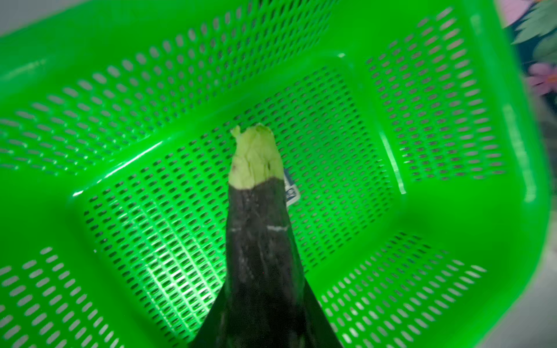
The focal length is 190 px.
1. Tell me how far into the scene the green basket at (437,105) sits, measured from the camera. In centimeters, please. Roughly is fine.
18 cm
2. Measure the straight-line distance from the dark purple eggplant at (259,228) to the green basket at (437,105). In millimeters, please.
206 mm
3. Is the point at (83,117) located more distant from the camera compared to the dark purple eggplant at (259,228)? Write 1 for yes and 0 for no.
1
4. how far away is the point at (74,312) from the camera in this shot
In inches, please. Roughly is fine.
5 in
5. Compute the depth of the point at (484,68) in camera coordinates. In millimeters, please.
144 mm
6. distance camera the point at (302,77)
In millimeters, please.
198 mm
